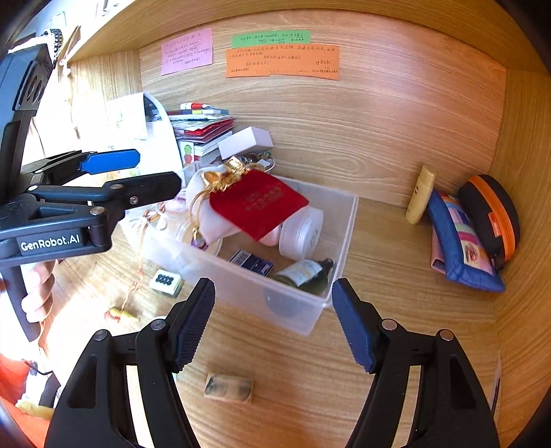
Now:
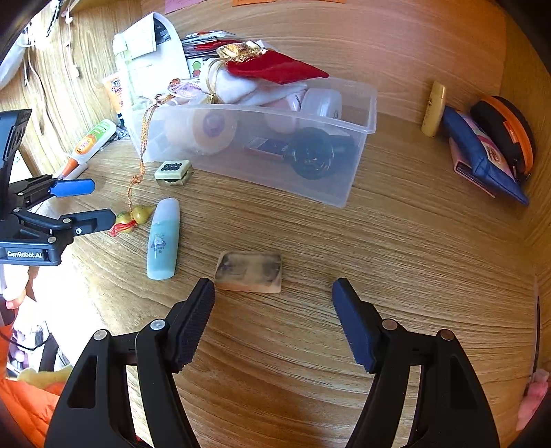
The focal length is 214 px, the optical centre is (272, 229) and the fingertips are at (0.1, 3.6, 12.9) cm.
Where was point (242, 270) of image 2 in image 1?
[223, 391]
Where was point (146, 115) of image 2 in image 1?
[139, 231]
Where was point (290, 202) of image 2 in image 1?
[264, 328]
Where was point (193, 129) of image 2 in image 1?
[182, 247]
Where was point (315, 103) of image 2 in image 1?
[296, 224]
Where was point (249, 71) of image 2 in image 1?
[231, 207]
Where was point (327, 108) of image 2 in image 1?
[307, 230]
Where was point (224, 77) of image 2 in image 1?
[206, 211]
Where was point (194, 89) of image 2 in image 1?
[183, 200]
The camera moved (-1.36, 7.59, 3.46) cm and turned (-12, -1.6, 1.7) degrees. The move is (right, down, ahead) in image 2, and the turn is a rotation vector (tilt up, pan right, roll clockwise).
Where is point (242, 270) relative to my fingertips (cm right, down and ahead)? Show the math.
Same point in image 1: (223, 391)
Lens distortion: too large to triangulate
Depth by eye ≈ 12.2 cm
Right of the camera = (x − centre x) × depth / focal length = (242 − 272) × 12.2 / 214 = -1.7 cm
Down from the camera = (y − centre y) × depth / focal length = (270 − 229) × 12.2 / 214 = 2.3 cm
From the fingertips = (right, down, depth) − fingertips = (-1.7, 2.3, 12.2) − (0.1, 3.6, 12.9) = (-1.8, -1.3, -0.7) cm
Would closing now pinch that exact spot? maybe
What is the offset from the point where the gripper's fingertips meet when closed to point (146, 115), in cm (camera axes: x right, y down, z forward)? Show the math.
Same point in image 1: (139, 231)
Lens distortion: too large to triangulate
Depth by eye ≈ 16.0 cm
Right of the camera ≈ -12.3 cm
Down from the camera ≈ -11.2 cm
From the fingertips = (right, down, depth) − fingertips = (-12.3, -11.2, 16.0) − (0.1, 3.6, 12.9) = (-12.4, -14.8, 3.1) cm
Would closing now pinch that exact spot? no
